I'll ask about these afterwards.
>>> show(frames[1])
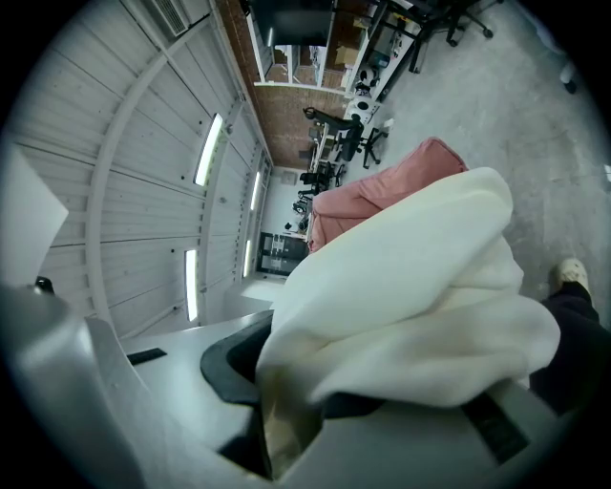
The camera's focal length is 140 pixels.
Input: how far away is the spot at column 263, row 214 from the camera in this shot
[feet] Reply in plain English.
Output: 14.1 ft, roughly.
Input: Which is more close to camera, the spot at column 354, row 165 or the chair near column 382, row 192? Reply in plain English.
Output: It looks like the chair near column 382, row 192 is nearer.
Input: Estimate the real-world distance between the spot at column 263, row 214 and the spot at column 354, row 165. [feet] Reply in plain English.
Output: Somewhere around 9.5 ft.
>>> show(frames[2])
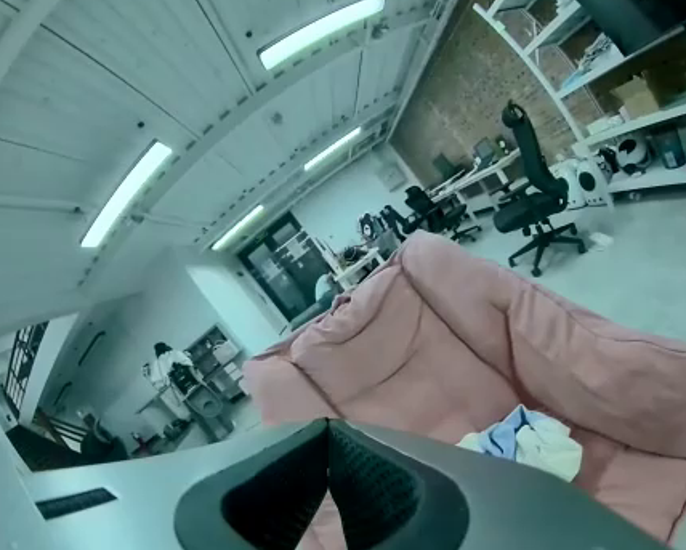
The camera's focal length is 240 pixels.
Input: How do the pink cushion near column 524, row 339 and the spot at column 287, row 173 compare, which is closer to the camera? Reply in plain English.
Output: The pink cushion near column 524, row 339, by the look of it.
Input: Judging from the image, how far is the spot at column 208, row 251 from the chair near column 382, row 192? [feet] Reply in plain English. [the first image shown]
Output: My estimate is 10.0 ft.
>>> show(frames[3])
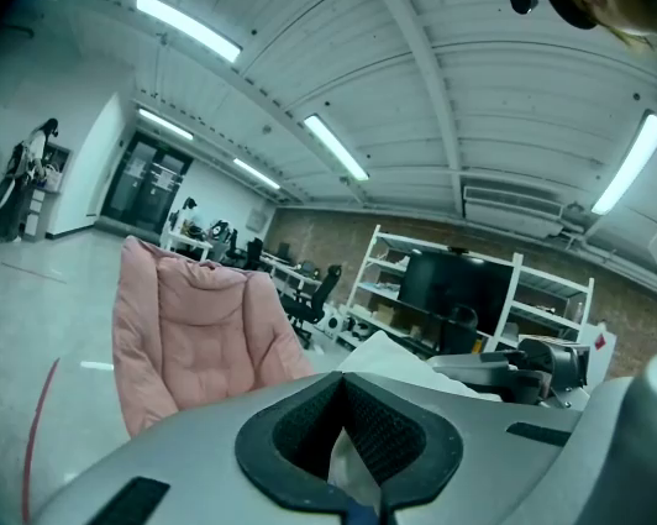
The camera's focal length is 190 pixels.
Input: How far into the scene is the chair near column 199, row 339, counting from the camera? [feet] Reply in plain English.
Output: 1.8 ft or so.
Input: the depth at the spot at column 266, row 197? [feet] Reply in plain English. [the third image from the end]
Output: It's 14.1 ft away.
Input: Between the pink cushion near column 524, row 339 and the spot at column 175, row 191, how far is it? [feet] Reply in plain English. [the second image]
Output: 11.6 ft
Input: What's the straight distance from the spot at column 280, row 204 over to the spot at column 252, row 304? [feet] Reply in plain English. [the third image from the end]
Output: Best guess: 10.1 ft.
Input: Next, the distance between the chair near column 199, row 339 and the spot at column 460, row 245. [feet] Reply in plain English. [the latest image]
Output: About 10.8 ft, straight-line.
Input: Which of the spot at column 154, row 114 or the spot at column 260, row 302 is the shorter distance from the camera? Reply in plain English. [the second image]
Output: The closer one is the spot at column 154, row 114.
